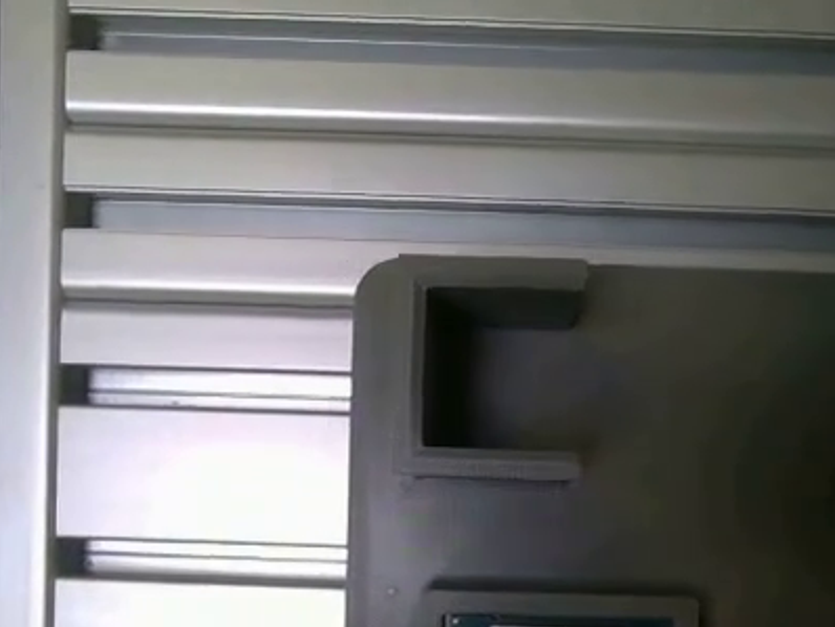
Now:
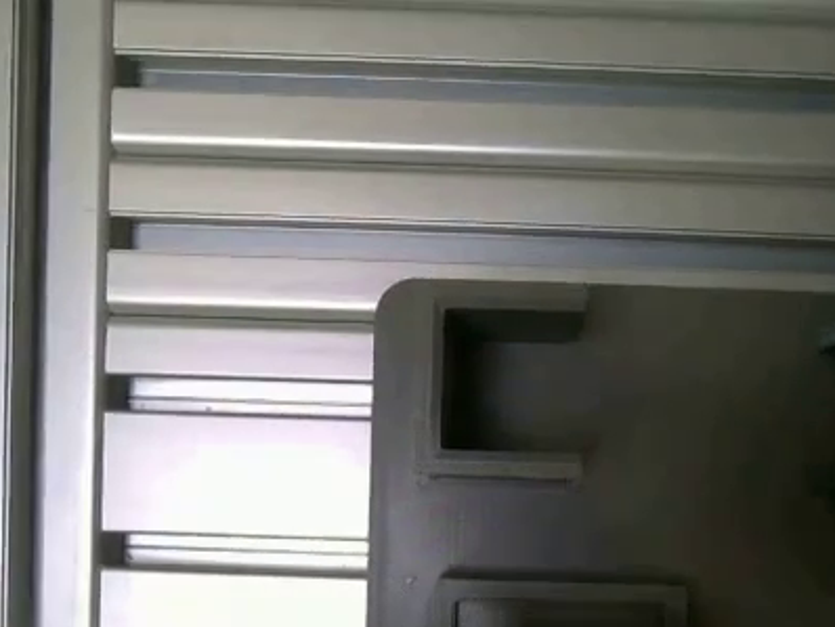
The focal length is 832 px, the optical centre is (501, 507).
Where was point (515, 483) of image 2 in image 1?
[507, 484]
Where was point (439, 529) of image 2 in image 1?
[424, 534]
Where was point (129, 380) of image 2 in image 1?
[87, 371]
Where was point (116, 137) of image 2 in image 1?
[71, 105]
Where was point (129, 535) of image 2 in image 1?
[88, 541]
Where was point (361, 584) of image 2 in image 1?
[339, 594]
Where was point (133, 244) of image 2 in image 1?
[91, 222]
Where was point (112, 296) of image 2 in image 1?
[67, 279]
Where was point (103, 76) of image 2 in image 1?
[58, 38]
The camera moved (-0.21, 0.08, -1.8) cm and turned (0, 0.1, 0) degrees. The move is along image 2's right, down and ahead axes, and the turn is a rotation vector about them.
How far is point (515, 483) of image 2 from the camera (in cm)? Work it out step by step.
Match in image 1: (507, 484)
Lens distortion: small
Without the rotation = (507, 484) rotated by (0, -0.1, 0) degrees = (506, 484)
Shift in x = 506 − 515 = -9 px, too small to triangulate
Depth ≈ 20.0 cm
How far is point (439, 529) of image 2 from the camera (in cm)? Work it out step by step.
Match in image 1: (424, 534)
Lens distortion: small
Without the rotation = (424, 534) rotated by (0, -0.1, 0) degrees = (423, 534)
Shift in x = 423 − 439 = -16 px
Pixels from centre = 423 − 501 = -78 px
Depth = (focal length × move right − pixels from centre × move ahead) / shift = (832 × (-0.21) − (-78) × (-1.8)) / (-16) = (-174.72 − 140.4) / (-16) = -315.12 / (-16) = 19.7 cm
